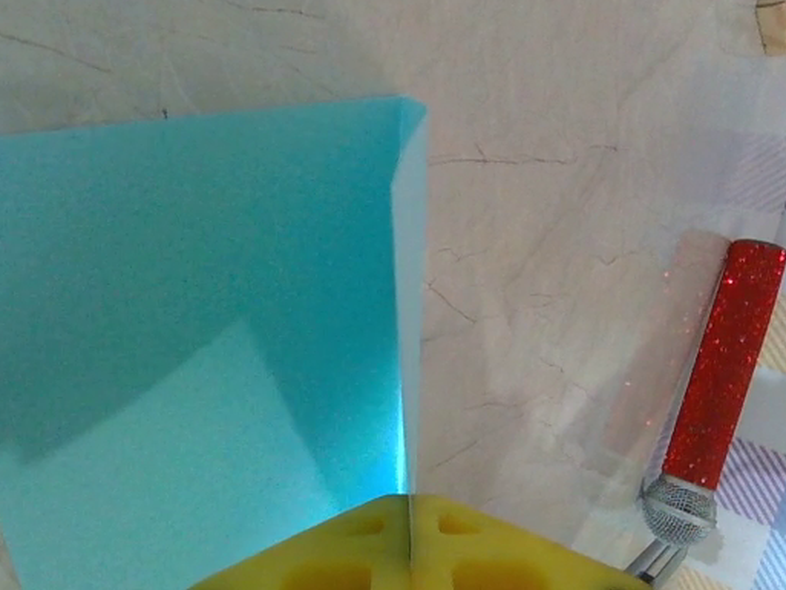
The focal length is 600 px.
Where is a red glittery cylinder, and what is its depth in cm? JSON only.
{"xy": [748, 287], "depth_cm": 43.9}
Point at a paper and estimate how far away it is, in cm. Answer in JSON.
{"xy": [176, 344], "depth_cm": 11.0}
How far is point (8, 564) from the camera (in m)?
0.10
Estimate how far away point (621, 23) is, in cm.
21.9
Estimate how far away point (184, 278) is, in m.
0.11
